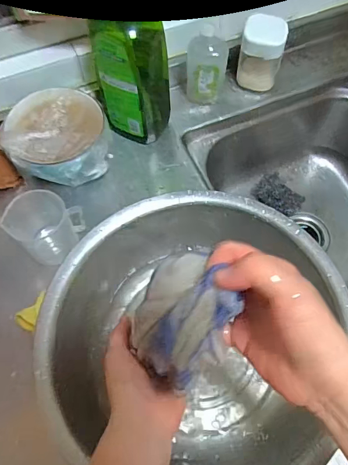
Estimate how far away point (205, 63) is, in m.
0.63
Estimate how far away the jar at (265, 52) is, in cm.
67.8
